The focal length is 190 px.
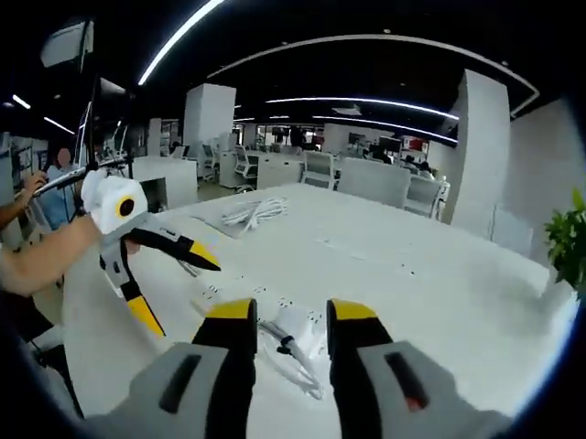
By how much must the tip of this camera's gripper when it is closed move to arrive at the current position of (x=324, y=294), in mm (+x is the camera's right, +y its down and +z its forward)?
(44, 75, 182)

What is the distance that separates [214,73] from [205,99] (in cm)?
72.4

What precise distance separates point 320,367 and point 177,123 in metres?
6.267

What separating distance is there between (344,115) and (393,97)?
1.460 meters

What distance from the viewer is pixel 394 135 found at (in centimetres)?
460.7

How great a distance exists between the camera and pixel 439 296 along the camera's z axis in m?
0.289

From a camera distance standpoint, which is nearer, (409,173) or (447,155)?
(409,173)

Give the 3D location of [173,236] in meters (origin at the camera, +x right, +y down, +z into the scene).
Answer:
(-0.160, 0.025, 0.225)

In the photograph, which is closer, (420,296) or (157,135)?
(420,296)

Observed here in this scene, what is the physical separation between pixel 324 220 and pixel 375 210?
31.2 cm

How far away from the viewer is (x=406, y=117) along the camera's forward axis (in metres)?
4.196

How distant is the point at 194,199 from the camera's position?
205.4 cm

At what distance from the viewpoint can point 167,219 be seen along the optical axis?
510 millimetres

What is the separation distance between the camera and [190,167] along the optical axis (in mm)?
1895

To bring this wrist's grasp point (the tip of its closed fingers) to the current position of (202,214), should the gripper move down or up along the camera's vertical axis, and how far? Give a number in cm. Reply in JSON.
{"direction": "up", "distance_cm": 6.6}

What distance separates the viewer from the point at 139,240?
20.3 cm

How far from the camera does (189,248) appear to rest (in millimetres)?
225

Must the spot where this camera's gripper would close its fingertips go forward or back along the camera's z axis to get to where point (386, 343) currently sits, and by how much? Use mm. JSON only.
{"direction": "back", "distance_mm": 67}

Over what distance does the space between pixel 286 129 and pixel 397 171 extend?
421.4 centimetres

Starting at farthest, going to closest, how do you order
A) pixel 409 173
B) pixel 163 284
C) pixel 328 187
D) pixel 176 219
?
pixel 328 187, pixel 409 173, pixel 176 219, pixel 163 284

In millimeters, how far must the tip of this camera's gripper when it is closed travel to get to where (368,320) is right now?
53

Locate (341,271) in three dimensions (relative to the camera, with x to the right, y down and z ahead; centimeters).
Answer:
(10.1, 10.9, 37.5)

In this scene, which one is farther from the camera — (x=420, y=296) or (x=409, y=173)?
(x=409, y=173)

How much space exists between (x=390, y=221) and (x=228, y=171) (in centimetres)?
354.0

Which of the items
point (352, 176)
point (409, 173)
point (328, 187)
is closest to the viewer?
point (409, 173)

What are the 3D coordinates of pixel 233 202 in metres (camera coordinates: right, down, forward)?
(-0.227, -0.058, 0.715)

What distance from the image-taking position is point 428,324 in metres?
0.229
